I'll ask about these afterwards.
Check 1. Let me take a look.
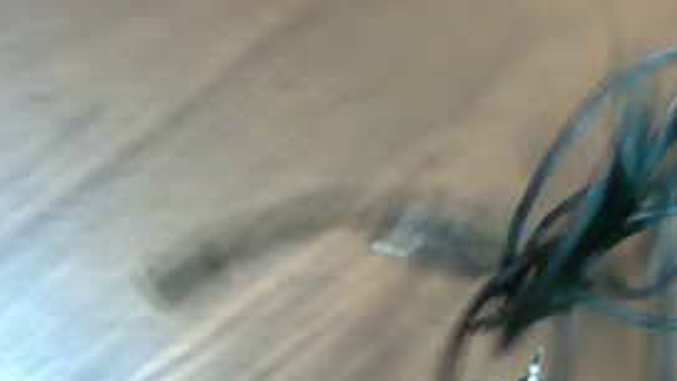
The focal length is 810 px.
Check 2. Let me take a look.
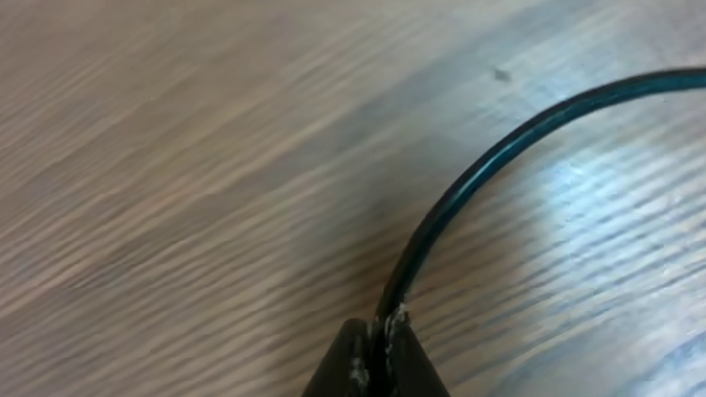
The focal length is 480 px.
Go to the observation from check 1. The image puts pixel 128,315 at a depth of 415 millimeters.
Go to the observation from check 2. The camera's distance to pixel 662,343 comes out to 129 millimeters.
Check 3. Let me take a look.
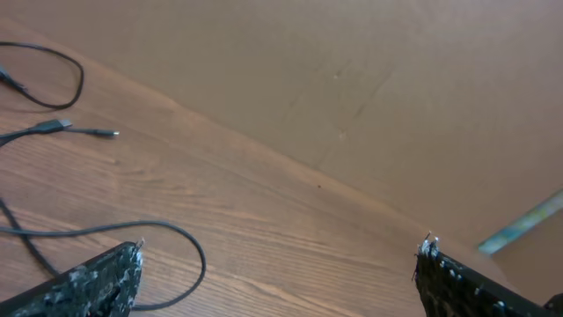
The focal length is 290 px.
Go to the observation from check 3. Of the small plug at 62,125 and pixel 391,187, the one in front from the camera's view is the small plug at 62,125.
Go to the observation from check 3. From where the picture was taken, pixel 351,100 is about 655 millimeters away.
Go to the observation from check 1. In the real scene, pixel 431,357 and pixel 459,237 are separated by 82 millimeters, point to point.
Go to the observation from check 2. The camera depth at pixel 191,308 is 171 millimeters.
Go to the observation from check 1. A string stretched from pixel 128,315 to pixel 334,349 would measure 106 millimeters.
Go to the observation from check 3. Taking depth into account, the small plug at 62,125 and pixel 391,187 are 744 millimeters apart.
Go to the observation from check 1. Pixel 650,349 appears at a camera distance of 547 millimeters.
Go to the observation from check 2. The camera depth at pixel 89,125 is 185 millimeters.
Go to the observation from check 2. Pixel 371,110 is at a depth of 154 millimeters.
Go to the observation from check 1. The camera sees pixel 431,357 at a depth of 472 millimeters.
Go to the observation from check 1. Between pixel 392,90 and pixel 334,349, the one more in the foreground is pixel 334,349.
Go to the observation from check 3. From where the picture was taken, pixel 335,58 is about 601 millimeters away.
